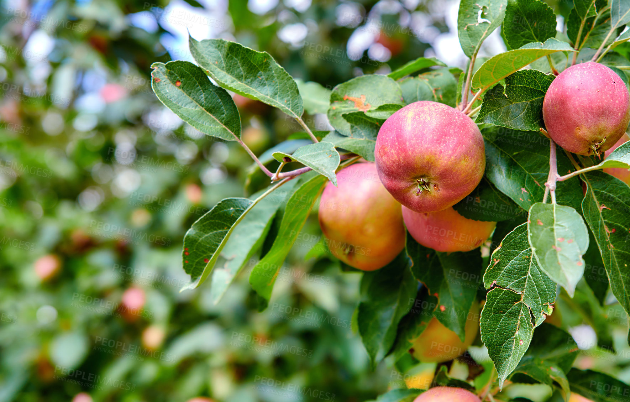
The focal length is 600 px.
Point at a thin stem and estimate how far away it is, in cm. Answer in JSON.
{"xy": [309, 169], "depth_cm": 40.6}
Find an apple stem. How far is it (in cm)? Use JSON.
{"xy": [552, 174], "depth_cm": 34.0}
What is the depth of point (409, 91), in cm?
43.1
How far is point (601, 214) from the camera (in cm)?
34.8
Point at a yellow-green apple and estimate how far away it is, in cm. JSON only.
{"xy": [430, 156], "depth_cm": 34.5}
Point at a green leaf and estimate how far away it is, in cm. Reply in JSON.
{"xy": [286, 236], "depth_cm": 44.0}
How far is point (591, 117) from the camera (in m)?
0.324
